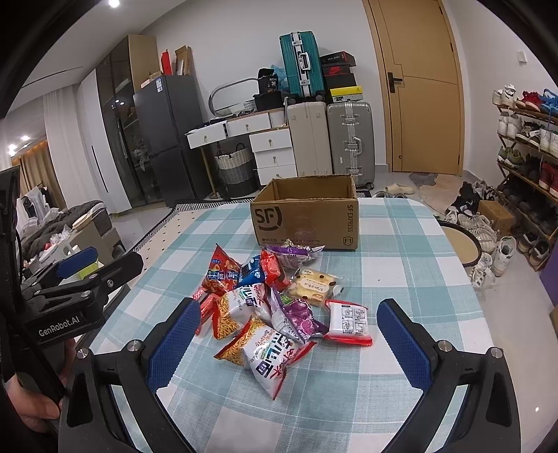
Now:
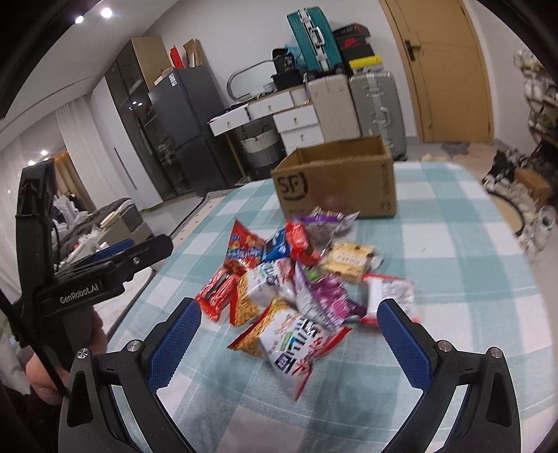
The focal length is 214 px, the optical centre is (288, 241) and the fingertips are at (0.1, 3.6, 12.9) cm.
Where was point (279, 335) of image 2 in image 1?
[259, 346]
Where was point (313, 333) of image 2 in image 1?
[286, 345]
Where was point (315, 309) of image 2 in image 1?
[288, 326]
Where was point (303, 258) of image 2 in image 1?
[276, 284]
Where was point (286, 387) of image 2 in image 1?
[265, 389]
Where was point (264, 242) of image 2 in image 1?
[240, 265]
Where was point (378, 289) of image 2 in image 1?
[339, 311]
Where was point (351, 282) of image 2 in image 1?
[315, 305]
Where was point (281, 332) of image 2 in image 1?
[261, 344]
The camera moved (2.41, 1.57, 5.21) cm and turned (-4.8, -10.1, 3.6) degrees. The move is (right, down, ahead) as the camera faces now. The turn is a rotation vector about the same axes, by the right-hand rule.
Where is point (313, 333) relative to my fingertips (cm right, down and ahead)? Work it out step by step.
Match in image 1: (286, 345)
Lens distortion: small
Corrected for the turn = (286, 345) rotated by (4.8, 10.1, -3.6) degrees = (329, 324)
Shift in x = 329 - 313 = 16 px
Pixels from centre = 329 - 288 = 41 px
Depth = (focal length * move right - pixels from centre * move ahead) / shift = (214 * 2.41 - 41 * 5.21) / 16 = (515.74 - 213.61) / 16 = 302.13 / 16 = 18.9 cm
Right of the camera ~ 2.4 cm
Down from the camera ~ 8.7 cm
From the fingertips = (right, down, depth) - fingertips = (2.4, 8.7, 18.9) - (0.1, 3.6, 12.9) = (2.3, 5.1, 6.0) cm
Between the fingers? no
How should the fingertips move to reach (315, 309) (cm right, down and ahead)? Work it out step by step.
Match in image 1: (288, 326)
Lens distortion: small
Corrected for the turn = (288, 326) rotated by (4.8, 10.1, -3.6) degrees = (330, 306)
Shift in x = 330 - 315 = 15 px
Pixels from centre = 330 - 288 = 42 px
Depth = (focal length * move right - pixels from centre * move ahead) / shift = (214 * 2.41 - 42 * 5.21) / 15 = (515.74 - 218.82) / 15 = 296.92 / 15 = 19.8 cm
Right of the camera ~ 2.6 cm
Down from the camera ~ 6.5 cm
From the fingertips = (right, down, depth) - fingertips = (2.6, 6.5, 19.8) - (0.1, 3.6, 12.9) = (2.5, 2.9, 6.9) cm
Between the fingers? no
